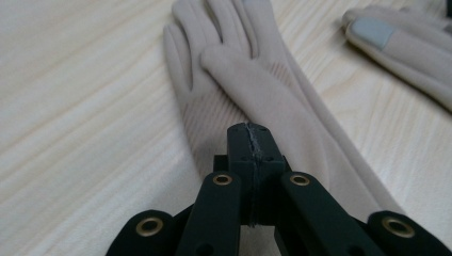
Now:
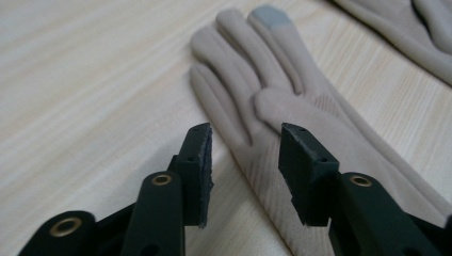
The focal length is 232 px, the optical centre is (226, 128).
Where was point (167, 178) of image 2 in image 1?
on the gripper
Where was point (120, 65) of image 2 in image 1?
[130, 166]
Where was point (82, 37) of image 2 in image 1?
[85, 130]
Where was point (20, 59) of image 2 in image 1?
[14, 165]
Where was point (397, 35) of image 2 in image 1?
out of view
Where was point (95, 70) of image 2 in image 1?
[100, 175]
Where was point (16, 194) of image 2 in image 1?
out of view
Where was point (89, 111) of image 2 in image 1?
[92, 235]
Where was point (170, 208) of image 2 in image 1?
on the gripper
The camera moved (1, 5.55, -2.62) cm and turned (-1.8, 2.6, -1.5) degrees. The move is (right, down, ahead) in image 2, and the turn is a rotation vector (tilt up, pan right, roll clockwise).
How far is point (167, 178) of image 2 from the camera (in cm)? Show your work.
Same point in image 1: it moves with the camera, so can't triangulate
Depth by eye ≈ 6.9 cm
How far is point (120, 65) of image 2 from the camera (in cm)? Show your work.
Same point in image 1: (130, 166)
Lens distortion: small
Corrected for the turn = (130, 166) rotated by (1.8, -2.6, 1.5) degrees = (117, 157)
Shift in y = 157 − 65 = 92 px
Pixels from centre = 157 − 128 = 29 px
Depth = (focal length × move down − pixels from centre × move ahead) ÷ shift = (232 × 5.55 − 29 × (-2.62)) ÷ 92 = (1287.6 − (-75.98)) ÷ 92 = 1363.58 ÷ 92 = 14.8 cm
